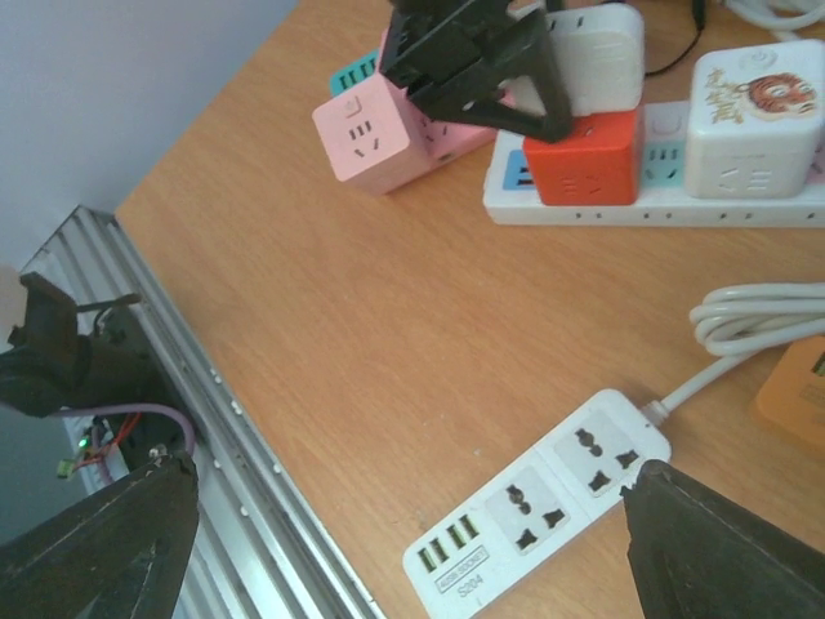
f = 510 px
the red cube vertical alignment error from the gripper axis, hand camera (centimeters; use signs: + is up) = +2.6
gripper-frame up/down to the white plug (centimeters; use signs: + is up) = +7.4
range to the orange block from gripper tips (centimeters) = 23.2
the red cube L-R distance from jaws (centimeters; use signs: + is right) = +9.3
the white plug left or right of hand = right
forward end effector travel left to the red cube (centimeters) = 21.0
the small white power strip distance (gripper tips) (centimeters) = 20.0
